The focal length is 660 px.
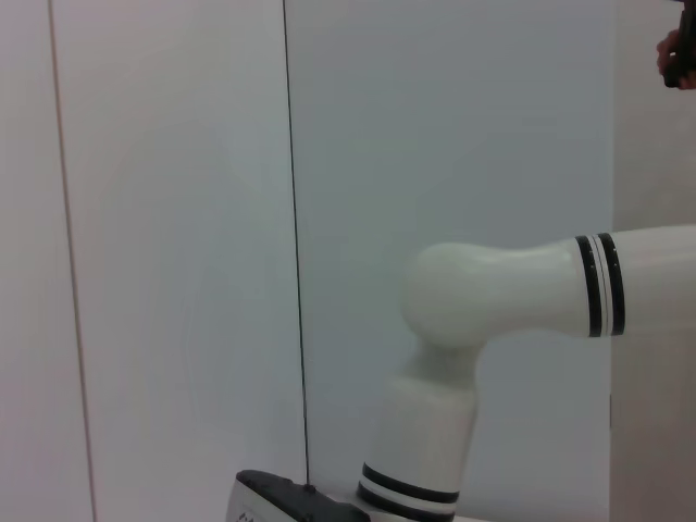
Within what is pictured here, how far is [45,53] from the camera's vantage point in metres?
0.49

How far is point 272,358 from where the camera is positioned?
798mm

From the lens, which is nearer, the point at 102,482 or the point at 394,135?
the point at 102,482

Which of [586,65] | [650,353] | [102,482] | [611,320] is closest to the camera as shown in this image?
[611,320]

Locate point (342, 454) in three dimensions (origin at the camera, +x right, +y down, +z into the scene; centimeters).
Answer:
(0.1, 25.1, 87.9)

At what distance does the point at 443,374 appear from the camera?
436mm

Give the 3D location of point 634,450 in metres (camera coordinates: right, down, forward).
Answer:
(0.679, 0.433, 1.549)

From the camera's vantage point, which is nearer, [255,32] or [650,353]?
[255,32]

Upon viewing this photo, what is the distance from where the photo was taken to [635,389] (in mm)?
1532

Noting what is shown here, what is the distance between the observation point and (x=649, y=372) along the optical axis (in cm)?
151.8

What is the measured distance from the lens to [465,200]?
0.79m

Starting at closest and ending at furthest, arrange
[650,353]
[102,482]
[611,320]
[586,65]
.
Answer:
[611,320] → [102,482] → [586,65] → [650,353]

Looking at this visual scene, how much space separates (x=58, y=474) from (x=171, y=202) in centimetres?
25.3

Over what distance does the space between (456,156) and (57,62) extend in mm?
450

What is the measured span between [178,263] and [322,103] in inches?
12.06

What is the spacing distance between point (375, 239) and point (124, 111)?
14.08 inches

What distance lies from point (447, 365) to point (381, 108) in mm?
448

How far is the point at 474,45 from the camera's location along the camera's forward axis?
2.511 ft

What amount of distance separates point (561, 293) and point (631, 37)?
4.552ft

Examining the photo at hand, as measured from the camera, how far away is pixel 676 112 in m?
1.54

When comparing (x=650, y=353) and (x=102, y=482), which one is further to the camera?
(x=650, y=353)

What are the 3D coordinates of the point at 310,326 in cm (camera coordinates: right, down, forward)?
(-4.0, 8.2, 86.3)

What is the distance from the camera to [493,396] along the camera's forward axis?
804 mm
